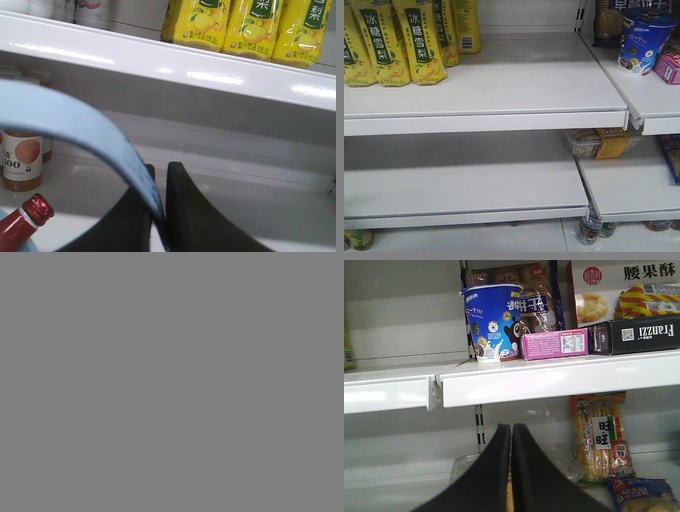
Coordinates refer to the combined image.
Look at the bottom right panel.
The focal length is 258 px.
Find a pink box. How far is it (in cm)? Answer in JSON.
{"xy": [554, 344], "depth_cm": 34.2}
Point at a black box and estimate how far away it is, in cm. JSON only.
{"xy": [640, 336], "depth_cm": 28.7}
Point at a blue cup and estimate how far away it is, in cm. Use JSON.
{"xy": [491, 320], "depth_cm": 36.8}
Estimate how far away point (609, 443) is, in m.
0.575
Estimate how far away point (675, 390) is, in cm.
65.4
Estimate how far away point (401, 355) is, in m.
0.619
